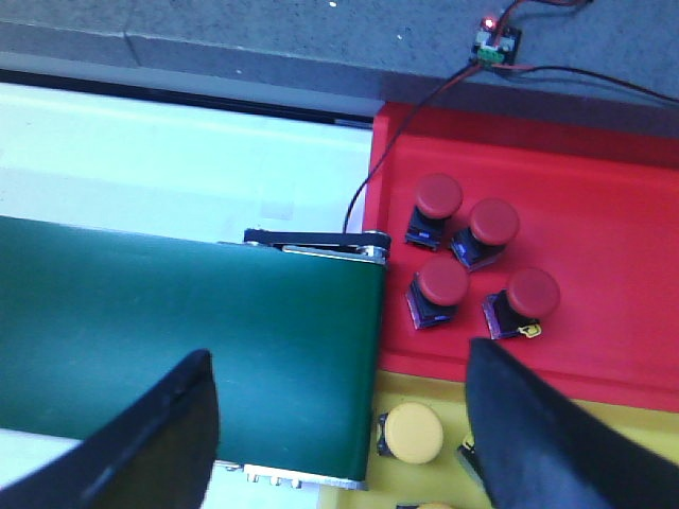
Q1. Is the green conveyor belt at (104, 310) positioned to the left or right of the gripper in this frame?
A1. left

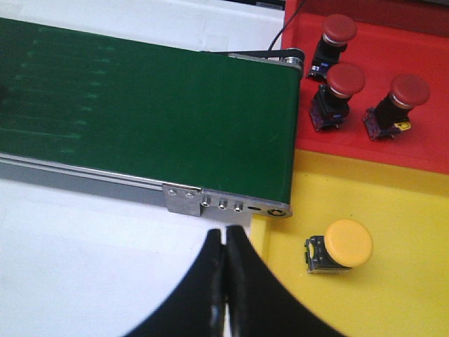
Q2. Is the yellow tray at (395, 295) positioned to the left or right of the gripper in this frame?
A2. right

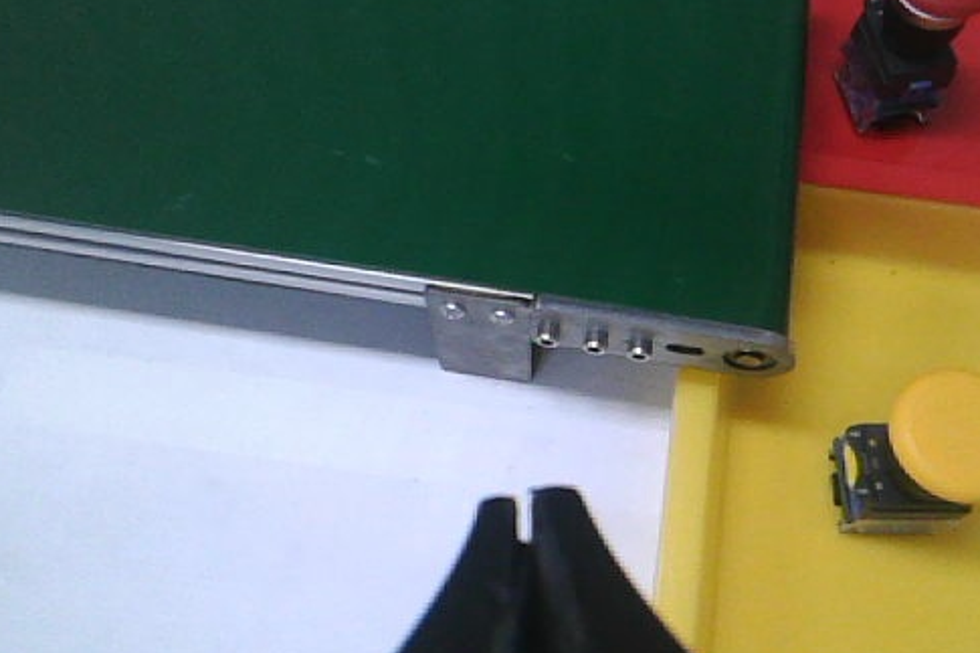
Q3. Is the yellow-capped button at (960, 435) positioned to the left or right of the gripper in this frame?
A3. right

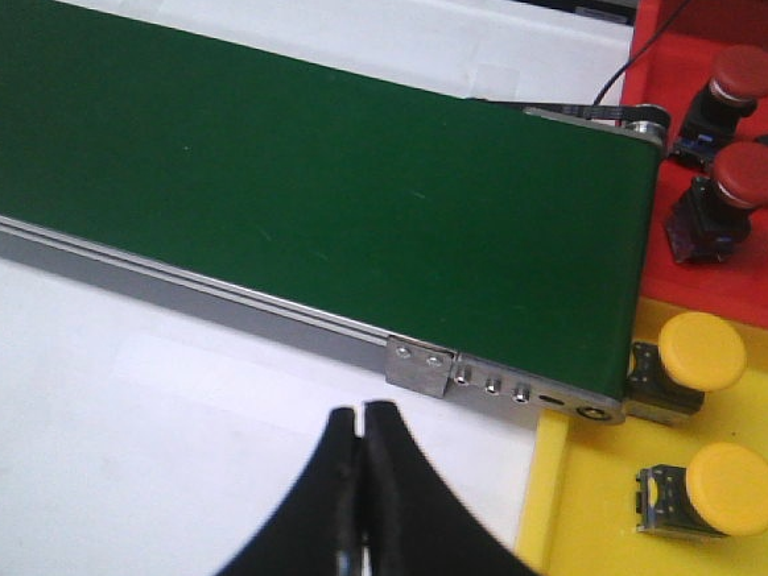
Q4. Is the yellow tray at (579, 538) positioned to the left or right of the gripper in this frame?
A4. right

